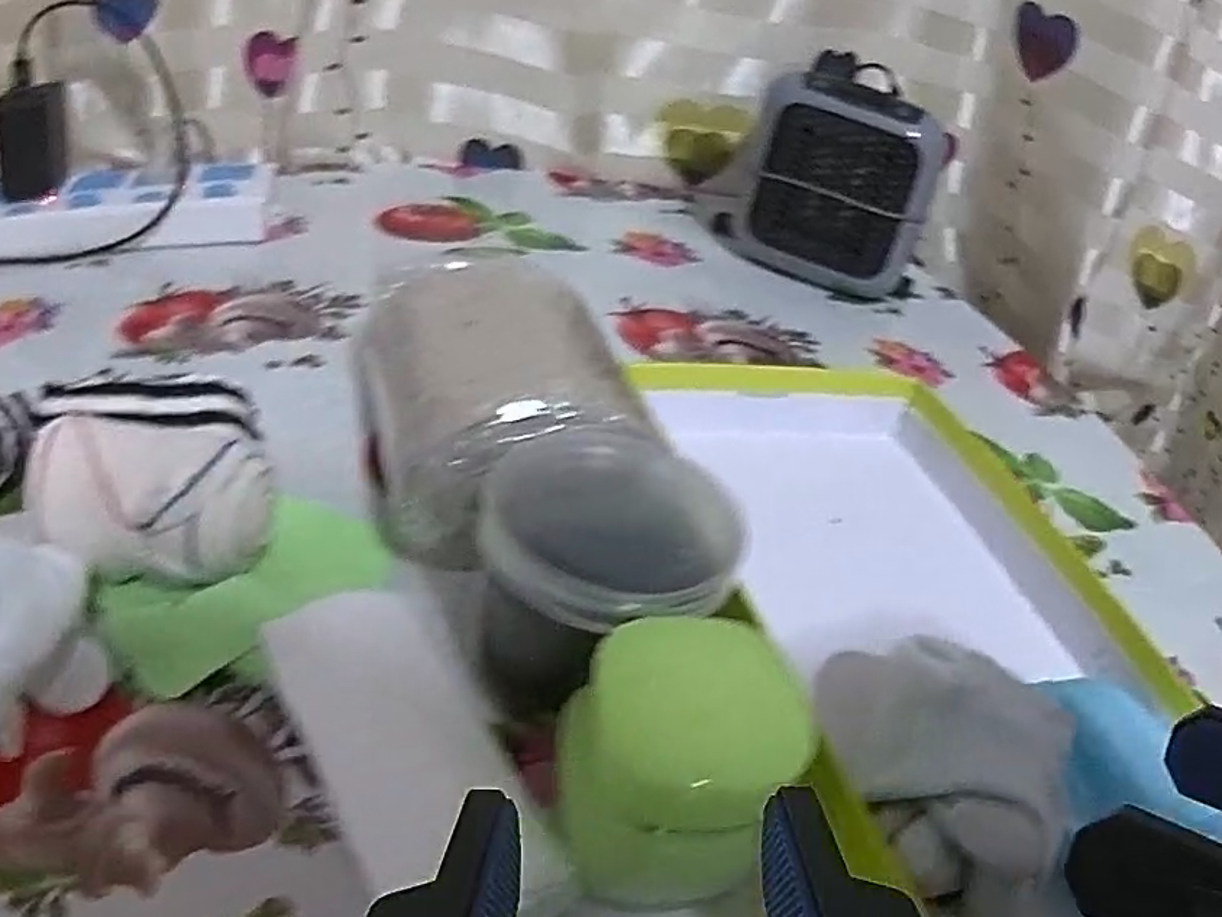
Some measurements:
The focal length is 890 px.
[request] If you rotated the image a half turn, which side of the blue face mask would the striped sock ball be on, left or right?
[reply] right
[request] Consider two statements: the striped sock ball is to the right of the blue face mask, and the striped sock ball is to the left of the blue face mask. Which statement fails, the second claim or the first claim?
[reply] the first claim
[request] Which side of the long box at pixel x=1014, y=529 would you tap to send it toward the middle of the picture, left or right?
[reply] right
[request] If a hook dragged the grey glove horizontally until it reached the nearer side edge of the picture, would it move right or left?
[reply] right
